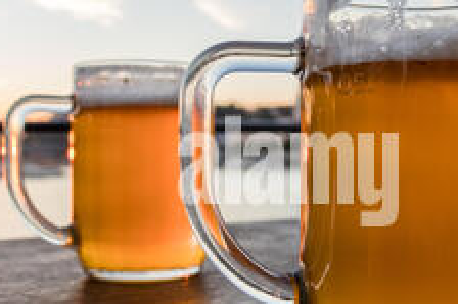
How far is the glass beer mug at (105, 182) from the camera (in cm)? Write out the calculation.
Edges: (107, 61), (107, 281)
Physical size ~ 19.4 cm
Size in the image = 281 - 61 = 220 px
Focal length ~ 760 px
Distance = focal length * physical size / size in the image = 760 * 19.4 / 220 = 67.0 cm
